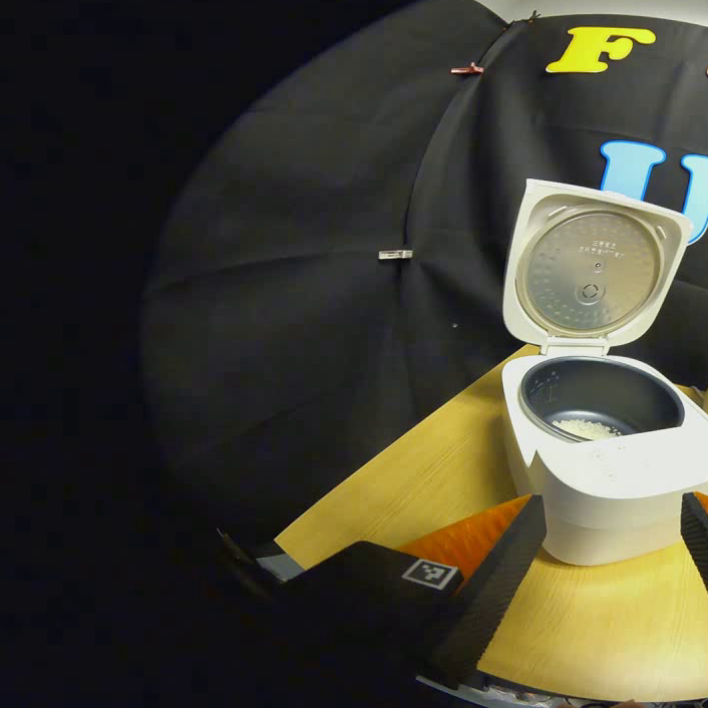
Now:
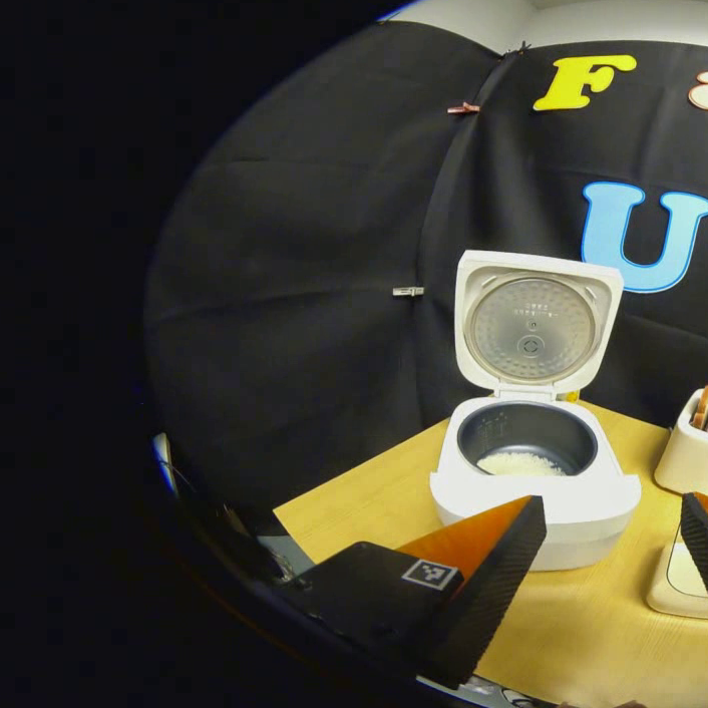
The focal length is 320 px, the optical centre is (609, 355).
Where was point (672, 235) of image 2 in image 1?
[693, 194]
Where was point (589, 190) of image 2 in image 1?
[607, 147]
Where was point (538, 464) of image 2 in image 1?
[594, 430]
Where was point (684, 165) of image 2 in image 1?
[703, 132]
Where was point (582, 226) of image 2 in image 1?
[598, 182]
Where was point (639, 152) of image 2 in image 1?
[659, 117]
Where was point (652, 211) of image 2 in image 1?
[673, 170]
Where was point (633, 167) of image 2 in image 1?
[653, 130]
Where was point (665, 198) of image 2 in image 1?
[686, 159]
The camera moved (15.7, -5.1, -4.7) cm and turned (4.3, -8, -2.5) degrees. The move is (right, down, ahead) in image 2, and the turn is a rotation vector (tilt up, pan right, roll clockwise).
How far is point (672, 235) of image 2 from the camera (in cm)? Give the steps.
Same point in image 1: (693, 194)
Lens distortion: too large to triangulate
Depth by eye: about 70.2 cm
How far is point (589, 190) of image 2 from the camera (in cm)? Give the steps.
Same point in image 1: (607, 147)
Lens distortion: too large to triangulate
Depth by eye: about 72.5 cm
